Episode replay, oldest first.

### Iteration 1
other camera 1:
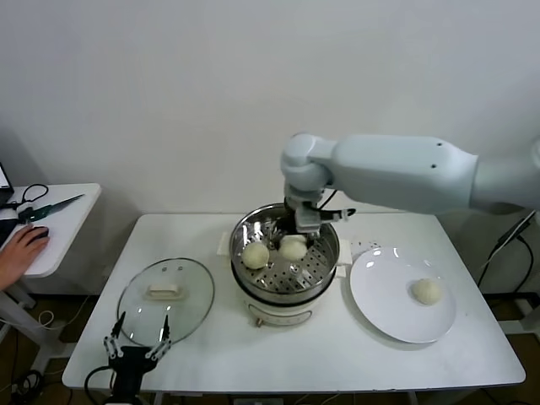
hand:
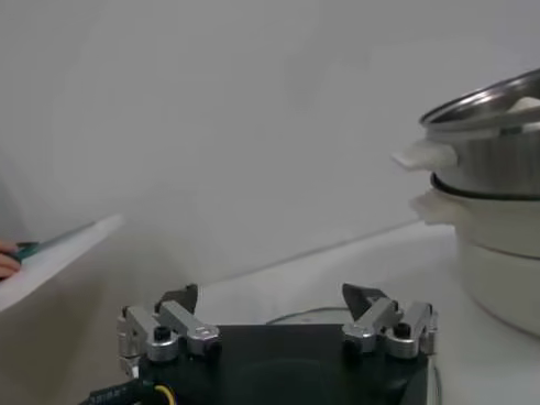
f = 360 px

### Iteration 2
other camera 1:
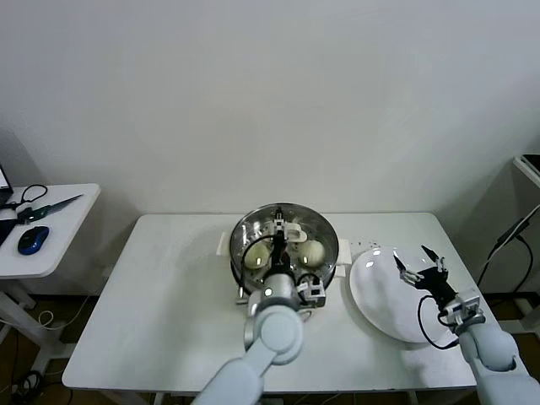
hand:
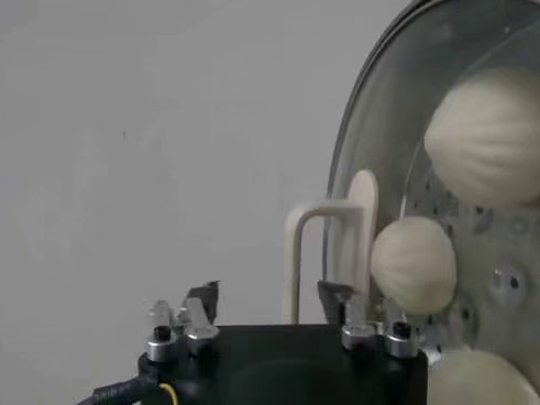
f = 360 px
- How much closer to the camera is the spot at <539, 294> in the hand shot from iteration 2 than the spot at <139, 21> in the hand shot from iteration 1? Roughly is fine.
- 0.46m
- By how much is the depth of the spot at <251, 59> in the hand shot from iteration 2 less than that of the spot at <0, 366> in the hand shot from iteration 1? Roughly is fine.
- 0.34m
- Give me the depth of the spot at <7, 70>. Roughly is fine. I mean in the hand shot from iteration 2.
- 0.47m
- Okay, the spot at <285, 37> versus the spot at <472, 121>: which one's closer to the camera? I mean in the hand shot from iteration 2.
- the spot at <472, 121>
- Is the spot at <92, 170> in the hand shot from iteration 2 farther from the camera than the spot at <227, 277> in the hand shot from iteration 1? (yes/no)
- no
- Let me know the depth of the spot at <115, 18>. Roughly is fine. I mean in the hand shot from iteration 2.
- 0.47m
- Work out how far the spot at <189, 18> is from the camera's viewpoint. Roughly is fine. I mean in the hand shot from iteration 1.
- 0.65m
